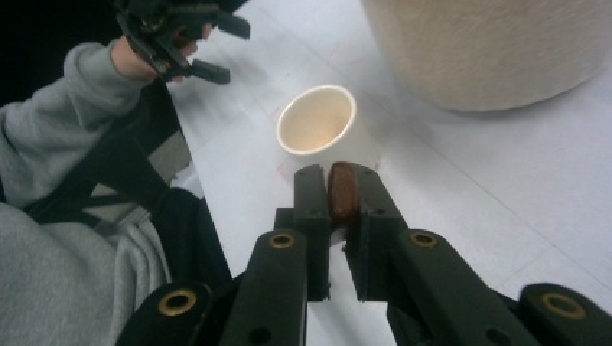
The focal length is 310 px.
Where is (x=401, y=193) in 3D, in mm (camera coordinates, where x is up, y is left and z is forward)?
(-17, -74, 242)

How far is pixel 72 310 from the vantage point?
30.8 centimetres

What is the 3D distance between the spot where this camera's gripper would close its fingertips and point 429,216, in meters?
0.139

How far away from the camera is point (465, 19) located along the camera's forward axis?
0.535 ft

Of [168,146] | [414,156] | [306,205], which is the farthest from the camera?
[168,146]

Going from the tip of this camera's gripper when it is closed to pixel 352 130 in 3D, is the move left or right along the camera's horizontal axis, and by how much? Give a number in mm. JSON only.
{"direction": "right", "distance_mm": 23}

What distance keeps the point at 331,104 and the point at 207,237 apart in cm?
26.9

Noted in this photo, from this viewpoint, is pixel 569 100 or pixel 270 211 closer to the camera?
pixel 569 100

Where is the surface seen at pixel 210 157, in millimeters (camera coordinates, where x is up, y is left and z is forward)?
(17, 113, 372)

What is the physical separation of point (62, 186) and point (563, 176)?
59.1 cm

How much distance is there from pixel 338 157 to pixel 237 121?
20.3 centimetres

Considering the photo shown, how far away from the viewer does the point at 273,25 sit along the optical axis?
1.506 ft

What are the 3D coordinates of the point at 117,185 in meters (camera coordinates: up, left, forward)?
(-0.021, 0.305, 0.507)

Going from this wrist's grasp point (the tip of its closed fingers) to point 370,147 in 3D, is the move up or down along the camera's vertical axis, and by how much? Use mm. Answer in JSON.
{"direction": "up", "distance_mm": 25}

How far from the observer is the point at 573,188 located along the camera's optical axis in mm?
193

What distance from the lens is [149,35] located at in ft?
1.104

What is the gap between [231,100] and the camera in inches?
16.20

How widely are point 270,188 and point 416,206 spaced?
0.138m

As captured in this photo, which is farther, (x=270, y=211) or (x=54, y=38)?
(x=54, y=38)

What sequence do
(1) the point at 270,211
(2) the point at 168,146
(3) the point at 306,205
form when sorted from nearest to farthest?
(3) the point at 306,205 → (1) the point at 270,211 → (2) the point at 168,146

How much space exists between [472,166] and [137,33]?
1.146 ft

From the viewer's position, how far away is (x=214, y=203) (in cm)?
33.1

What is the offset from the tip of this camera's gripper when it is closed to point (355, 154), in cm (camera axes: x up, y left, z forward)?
(1.9, -2.7, 11.4)

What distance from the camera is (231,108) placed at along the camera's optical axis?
1.319ft

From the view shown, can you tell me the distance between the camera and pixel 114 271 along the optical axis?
0.364m

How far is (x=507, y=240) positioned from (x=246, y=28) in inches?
13.31

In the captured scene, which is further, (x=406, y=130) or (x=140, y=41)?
(x=140, y=41)
